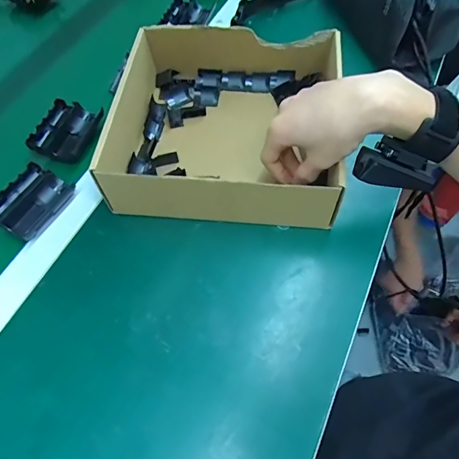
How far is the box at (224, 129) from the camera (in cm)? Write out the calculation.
Opposite edges: (90, 167), (344, 169)
True span: about 28.8 cm
Apparent span = sqrt((344 - 90)^2 + (169 - 167)^2) = 254 px
Focal length: about 390 px
Distance = focal length * true span / apparent span = 390 * 28.8 / 254 = 44.2 cm
